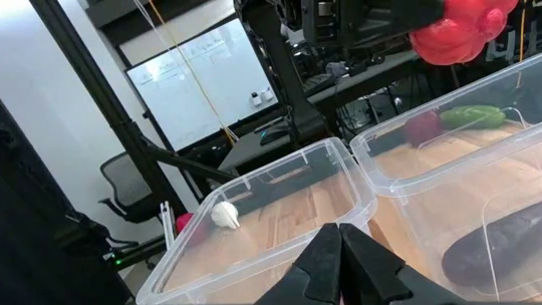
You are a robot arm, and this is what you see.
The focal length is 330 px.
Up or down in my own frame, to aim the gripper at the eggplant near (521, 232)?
down
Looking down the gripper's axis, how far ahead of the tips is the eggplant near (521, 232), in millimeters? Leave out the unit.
111
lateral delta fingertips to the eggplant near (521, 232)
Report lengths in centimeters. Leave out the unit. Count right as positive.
+13.9
